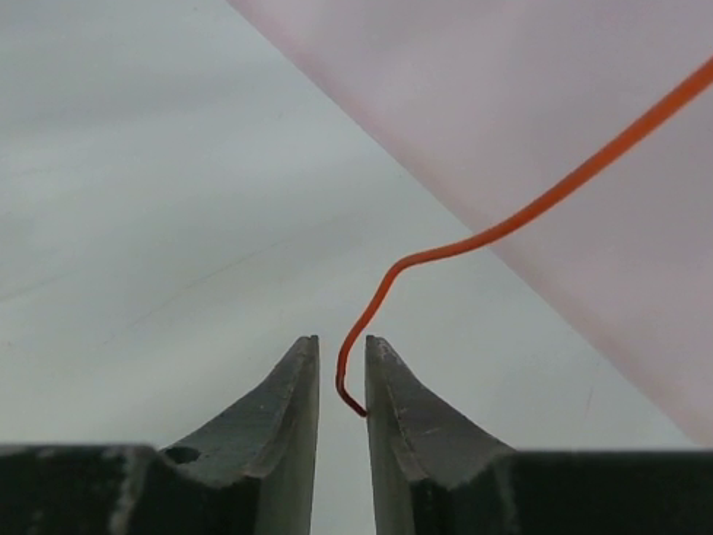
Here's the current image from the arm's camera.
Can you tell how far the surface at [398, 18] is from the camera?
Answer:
about 56.2 cm
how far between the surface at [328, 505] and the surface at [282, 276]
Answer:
about 18.0 cm
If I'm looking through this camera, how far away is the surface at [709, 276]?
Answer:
about 44.5 cm
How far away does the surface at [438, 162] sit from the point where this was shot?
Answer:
about 58.5 cm
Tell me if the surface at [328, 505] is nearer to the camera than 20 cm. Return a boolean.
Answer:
false
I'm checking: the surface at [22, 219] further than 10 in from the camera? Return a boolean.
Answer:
true
